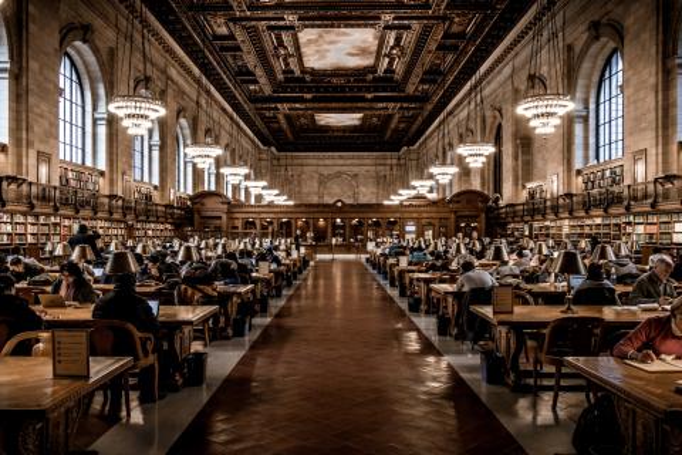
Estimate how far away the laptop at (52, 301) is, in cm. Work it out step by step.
Opposite edges: (39, 302), (65, 301)
True size ~ 26.5 cm
Size in pixels = sqrt((65 - 39)**2 + (302 - 301)**2) = 26 px
Focal length ~ 610 px
Distance = focal length * true size / size in pixels = 610 * 26.5 / 26 = 621.7 cm
